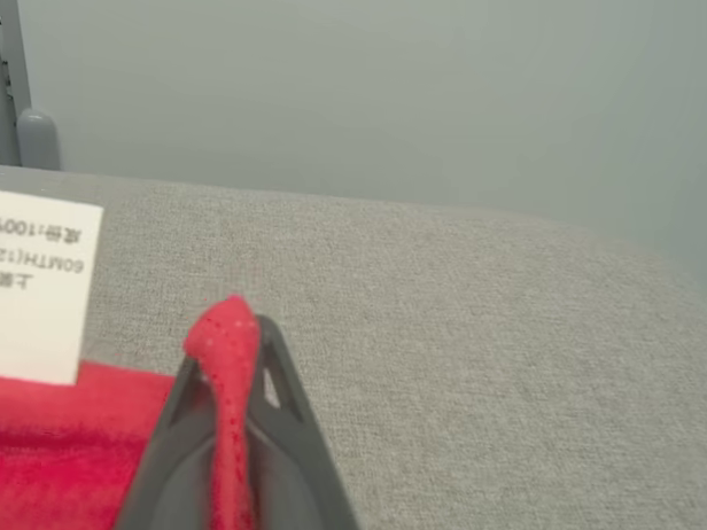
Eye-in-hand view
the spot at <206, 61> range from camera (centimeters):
52.0
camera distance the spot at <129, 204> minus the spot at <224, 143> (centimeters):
-31.7
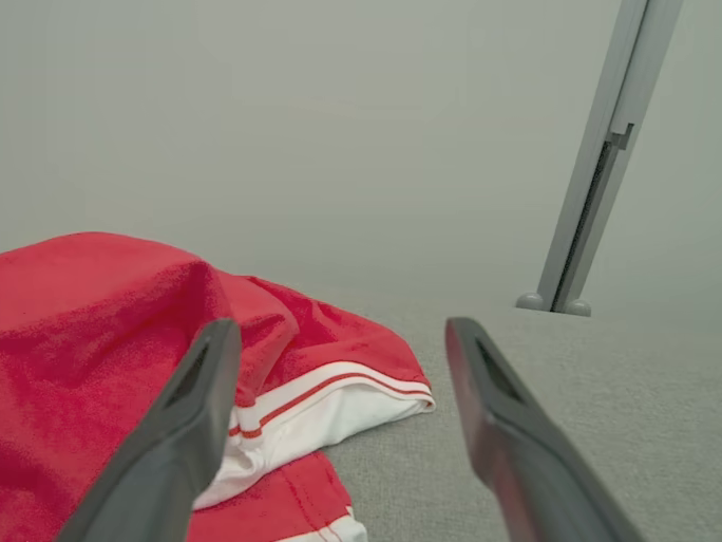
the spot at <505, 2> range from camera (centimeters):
64.2
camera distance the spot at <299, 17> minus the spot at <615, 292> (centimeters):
-11.6
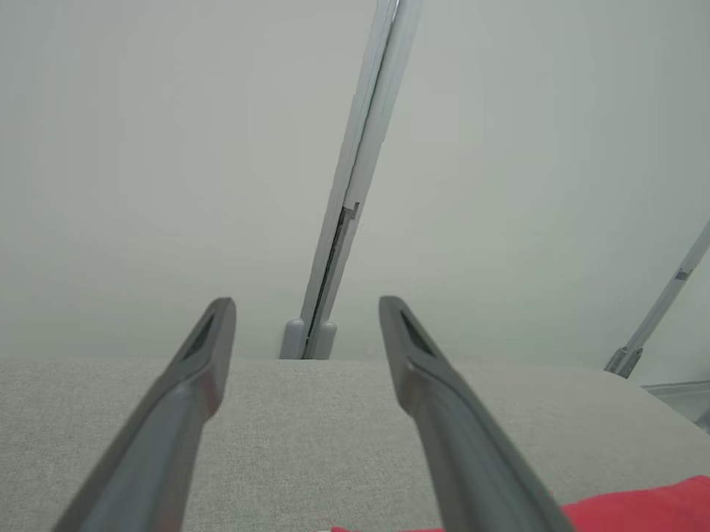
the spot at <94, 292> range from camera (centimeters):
57.0
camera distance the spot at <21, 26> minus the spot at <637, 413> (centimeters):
-14.9
